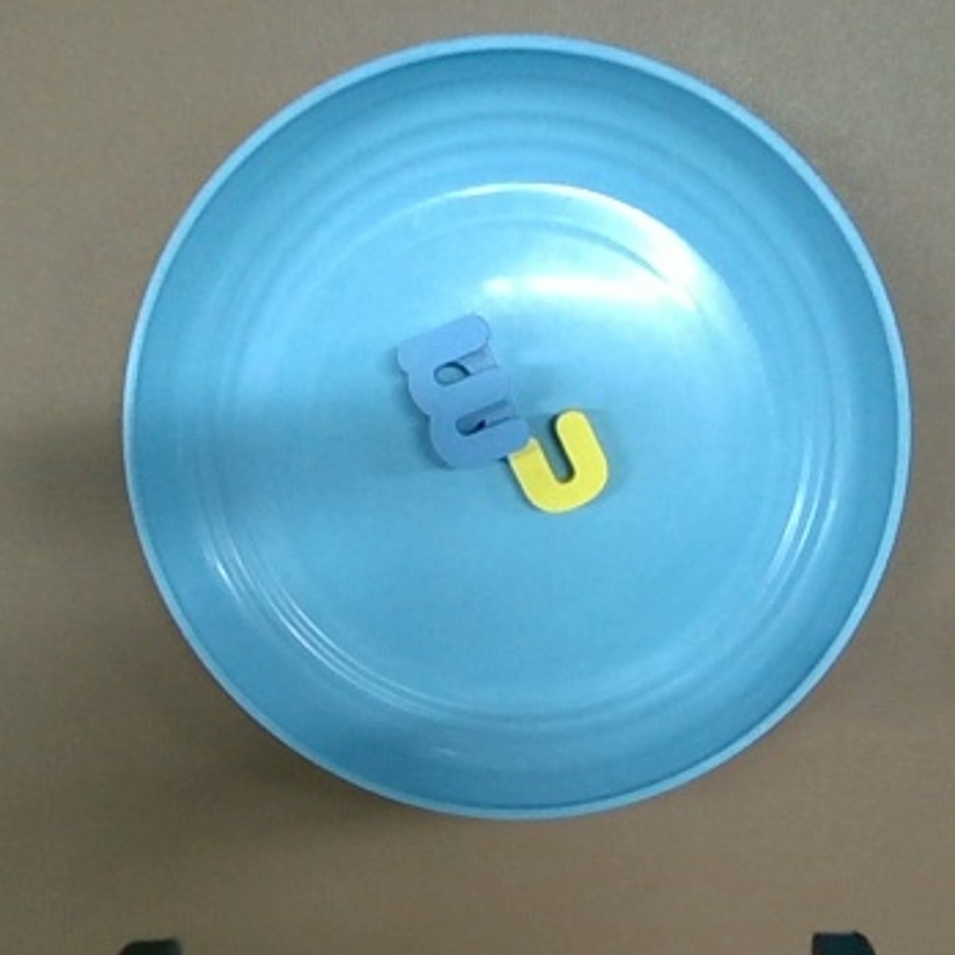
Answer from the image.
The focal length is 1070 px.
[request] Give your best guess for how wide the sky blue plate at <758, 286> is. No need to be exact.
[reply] About 0.20 m across.
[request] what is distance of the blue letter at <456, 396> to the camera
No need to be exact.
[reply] It's about 0.27 m away.
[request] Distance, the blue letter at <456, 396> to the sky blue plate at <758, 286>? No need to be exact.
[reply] The distance is about 0.08 m.
